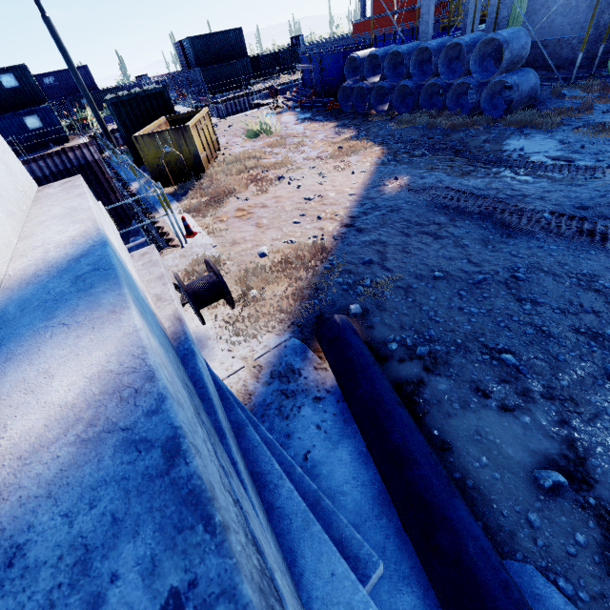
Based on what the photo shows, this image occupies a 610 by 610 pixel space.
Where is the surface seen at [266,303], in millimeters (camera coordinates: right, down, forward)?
(-612, -23, 4832)

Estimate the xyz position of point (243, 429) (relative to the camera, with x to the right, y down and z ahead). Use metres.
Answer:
(-0.40, 0.82, 2.01)

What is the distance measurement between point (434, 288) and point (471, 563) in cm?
332

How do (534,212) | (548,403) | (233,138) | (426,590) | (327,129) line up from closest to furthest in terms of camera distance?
(426,590), (548,403), (534,212), (327,129), (233,138)

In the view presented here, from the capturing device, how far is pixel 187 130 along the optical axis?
9570 millimetres

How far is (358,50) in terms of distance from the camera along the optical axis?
1489 centimetres

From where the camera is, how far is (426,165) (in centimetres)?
810

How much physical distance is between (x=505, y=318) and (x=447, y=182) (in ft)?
14.5

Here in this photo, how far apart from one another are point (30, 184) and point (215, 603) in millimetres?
3618

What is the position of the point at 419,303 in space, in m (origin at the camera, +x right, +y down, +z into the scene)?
(1.62, -0.02, 4.30)

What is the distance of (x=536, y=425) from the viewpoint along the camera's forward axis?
9.16 ft

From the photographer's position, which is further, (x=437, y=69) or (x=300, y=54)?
(x=300, y=54)

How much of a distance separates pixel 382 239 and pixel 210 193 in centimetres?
592

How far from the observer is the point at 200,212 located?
8273 mm

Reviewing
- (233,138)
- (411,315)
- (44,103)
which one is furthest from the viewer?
(44,103)

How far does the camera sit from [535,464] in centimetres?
258

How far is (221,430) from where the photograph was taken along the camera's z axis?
1.69 metres

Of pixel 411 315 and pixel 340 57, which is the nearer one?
pixel 411 315

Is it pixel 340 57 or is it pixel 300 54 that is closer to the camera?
pixel 340 57

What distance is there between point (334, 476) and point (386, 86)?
1496 centimetres

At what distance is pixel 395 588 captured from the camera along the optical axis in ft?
7.17

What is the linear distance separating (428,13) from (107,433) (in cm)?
2085

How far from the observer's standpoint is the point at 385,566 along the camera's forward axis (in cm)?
228
